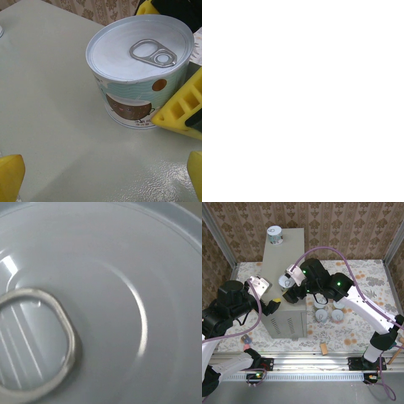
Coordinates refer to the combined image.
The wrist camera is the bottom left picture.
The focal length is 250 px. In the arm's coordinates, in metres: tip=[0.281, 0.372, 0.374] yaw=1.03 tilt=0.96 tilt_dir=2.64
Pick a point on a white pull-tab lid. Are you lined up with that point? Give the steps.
White pull-tab lid: at (69, 303)
Spot straight below the gripper: (88, 369)
Error right in the image ~ -0.008 m
Error up in the image ~ 0.029 m
Image right, in the arm's axes = (cos(yaw), sin(yaw)) = (cos(1.03), sin(1.03)) = (0.515, 0.857)
Image up, in the arm's axes = (-sin(yaw), cos(yaw)) = (-0.857, 0.515)
Move = error right * image right + error up * image up = -0.008 * (0.515, 0.857) + 0.029 * (-0.857, 0.515) = (-0.029, 0.008) m
Target = tip + move = (0.281, 0.372) + (-0.029, 0.008) = (0.252, 0.380) m
Length of the move = sqrt((-0.029)**2 + 0.008**2) = 0.030 m
Lined up (within 0.02 m)? 0.030 >= 0.02, so no
